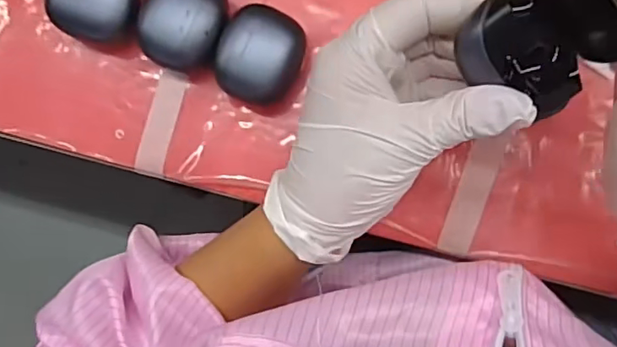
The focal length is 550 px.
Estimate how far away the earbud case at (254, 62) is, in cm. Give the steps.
Edge pixels: (283, 12), (239, 101)
Physical size ~ 6.1 cm
Size in pixels = sqrt((283 - 239)**2 + (101 - 12)**2) = 99 px
Distance from the camera = focal length * physical size / size in pixels = 550 * 6.1 / 99 = 33.9 cm
